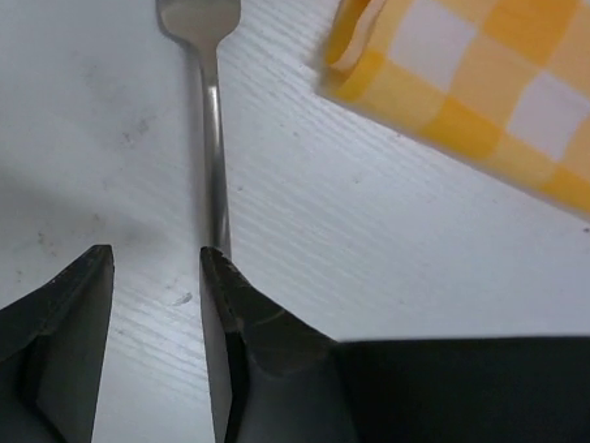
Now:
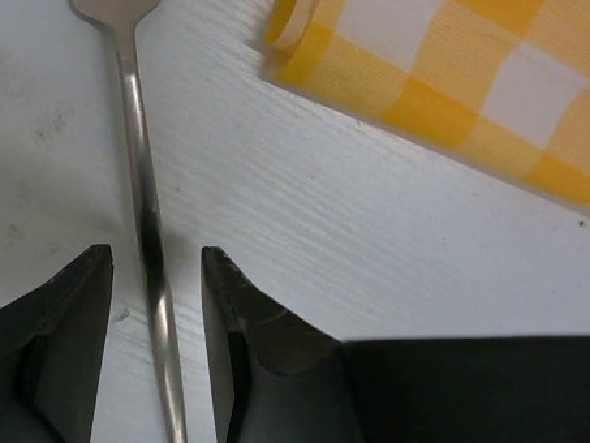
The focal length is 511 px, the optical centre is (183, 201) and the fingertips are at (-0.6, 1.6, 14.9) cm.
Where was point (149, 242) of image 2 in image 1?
[217, 233]
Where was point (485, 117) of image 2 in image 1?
[508, 134]
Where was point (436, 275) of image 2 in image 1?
[460, 272]
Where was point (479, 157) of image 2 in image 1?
[501, 168]
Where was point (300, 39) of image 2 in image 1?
[356, 62]
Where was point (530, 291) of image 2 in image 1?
[540, 290]
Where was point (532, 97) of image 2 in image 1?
[548, 117]
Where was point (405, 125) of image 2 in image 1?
[440, 139]
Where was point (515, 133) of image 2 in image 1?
[532, 148]
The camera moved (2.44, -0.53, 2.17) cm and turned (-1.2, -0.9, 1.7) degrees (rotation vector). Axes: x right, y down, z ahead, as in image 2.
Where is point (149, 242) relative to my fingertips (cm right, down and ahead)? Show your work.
Same point in image 1: (217, 233)
Lens distortion: small
Corrected for the turn = (217, 233) rotated by (1.2, 0.9, -1.7) degrees = (226, 221)
Shift in x = 226 - 149 = 77 px
Pixels from centre = 226 - 183 = 43 px
Depth = (focal length * move right - pixels from centre * move ahead) / shift = (511 * 2.44 - 43 * 2.17) / 77 = (1246.84 - 93.31) / 77 = 1153.53 / 77 = 15.0 cm
Right of the camera = (x - centre x) * depth / focal length = (149 - 183) * 15.0 / 511 = -1.0 cm
Down from the camera = (y - centre y) * depth / focal length = (242 - 201) * 15.0 / 511 = 1.2 cm
Offset = (right, down, depth) - fingertips = (-1.0, 1.2, 15.0) - (-0.6, 1.6, 14.9) = (-0.4, -0.4, 0.1) cm
Between the fingers? yes
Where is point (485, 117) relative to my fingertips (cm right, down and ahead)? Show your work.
Same point in image 1: (508, 134)
Lens distortion: small
Corrected for the turn = (508, 134) rotated by (1.2, 0.9, -1.7) degrees = (518, 112)
Shift in x = 518 - 485 = 33 px
Pixels from centre = 518 - 183 = 335 px
Depth = (focal length * move right - pixels from centre * move ahead) / shift = (511 * 2.44 - 335 * 2.17) / 33 = (1246.84 - 726.95) / 33 = 519.89 / 33 = 15.8 cm
Right of the camera = (x - centre x) * depth / focal length = (485 - 183) * 15.8 / 511 = 9.3 cm
Down from the camera = (y - centre y) * depth / focal length = (117 - 201) * 15.8 / 511 = -2.6 cm
Offset = (right, down, depth) - fingertips = (9.3, -2.6, 15.8) - (-0.6, 1.6, 14.9) = (9.9, -4.2, 0.9) cm
Between the fingers? no
